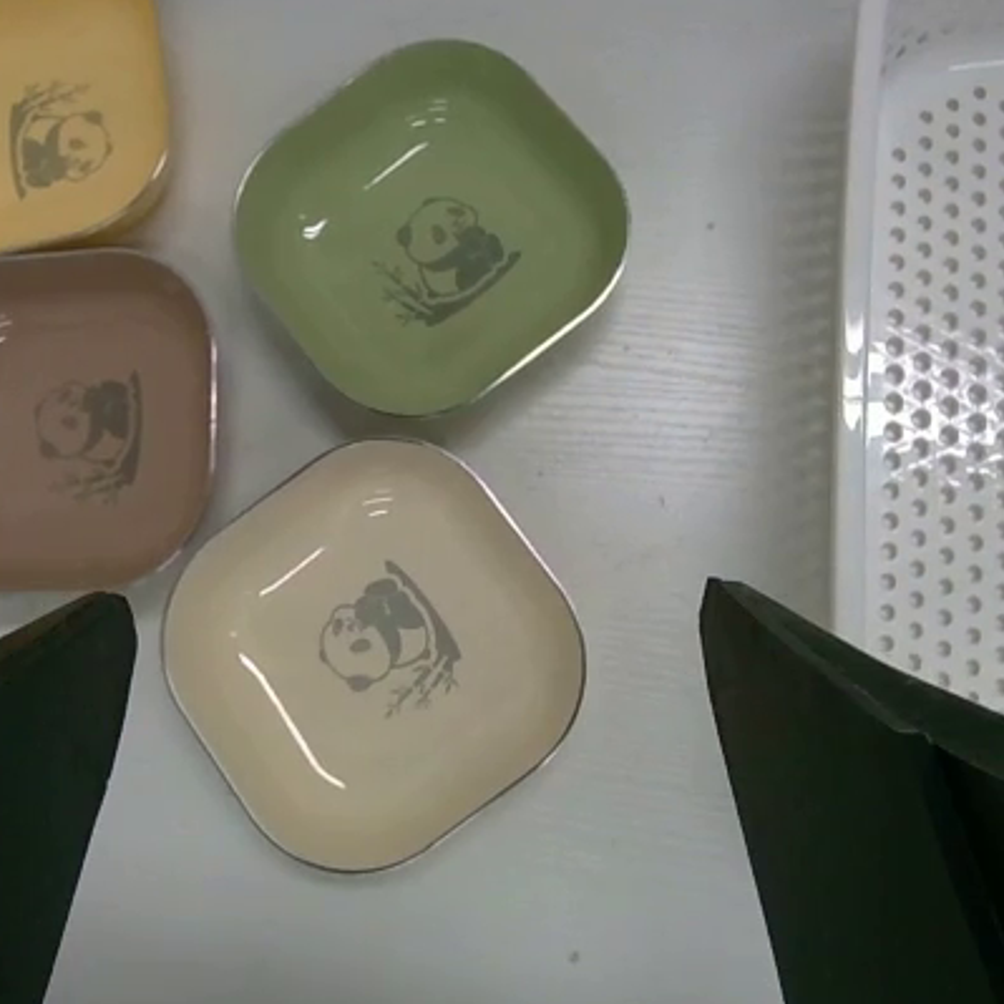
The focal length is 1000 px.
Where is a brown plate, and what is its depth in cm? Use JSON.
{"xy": [51, 398], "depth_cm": 43.8}
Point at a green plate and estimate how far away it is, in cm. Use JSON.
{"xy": [431, 227], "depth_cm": 43.0}
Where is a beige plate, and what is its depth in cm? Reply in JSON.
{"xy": [376, 647], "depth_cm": 40.2}
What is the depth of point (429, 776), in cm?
39.1
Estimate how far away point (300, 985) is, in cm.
38.2
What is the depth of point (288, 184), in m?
0.426
